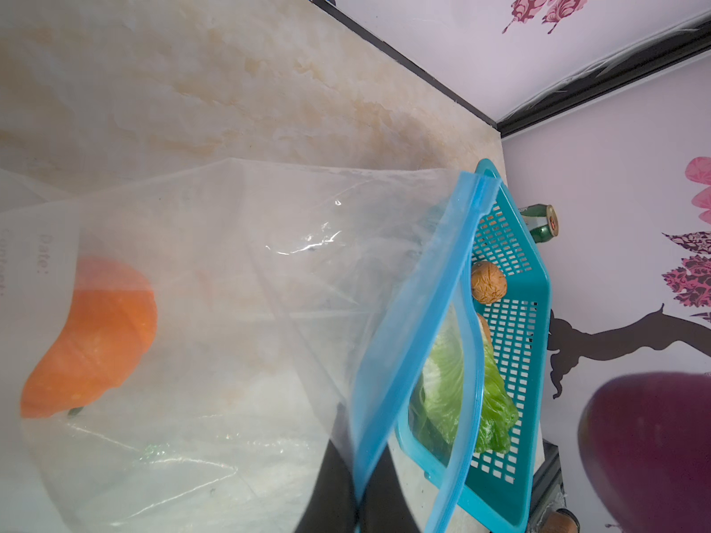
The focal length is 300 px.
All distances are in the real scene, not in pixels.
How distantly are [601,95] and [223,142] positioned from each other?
2.534ft

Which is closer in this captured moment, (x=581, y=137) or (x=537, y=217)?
(x=537, y=217)

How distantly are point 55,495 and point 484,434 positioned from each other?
0.343 meters

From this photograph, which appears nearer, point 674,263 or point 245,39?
point 245,39

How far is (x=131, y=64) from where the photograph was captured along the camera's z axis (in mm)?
225

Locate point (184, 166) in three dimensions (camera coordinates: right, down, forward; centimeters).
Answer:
(-14.2, -7.8, 24.3)

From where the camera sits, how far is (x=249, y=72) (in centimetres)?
29.1

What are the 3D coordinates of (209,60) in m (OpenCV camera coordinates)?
(-0.135, -0.178, 0.266)

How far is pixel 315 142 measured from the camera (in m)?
0.338

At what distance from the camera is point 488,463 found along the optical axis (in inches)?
14.29

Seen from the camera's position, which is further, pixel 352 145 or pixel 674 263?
pixel 674 263

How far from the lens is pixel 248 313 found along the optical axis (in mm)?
263

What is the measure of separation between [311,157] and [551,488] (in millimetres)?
778

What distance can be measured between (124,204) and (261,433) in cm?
20.0

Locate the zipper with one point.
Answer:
(411, 332)

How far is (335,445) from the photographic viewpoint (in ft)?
0.250

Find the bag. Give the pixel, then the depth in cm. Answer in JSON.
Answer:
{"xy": [222, 276], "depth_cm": 25.2}

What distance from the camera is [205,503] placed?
22.7 centimetres

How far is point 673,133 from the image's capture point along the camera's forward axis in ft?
1.802
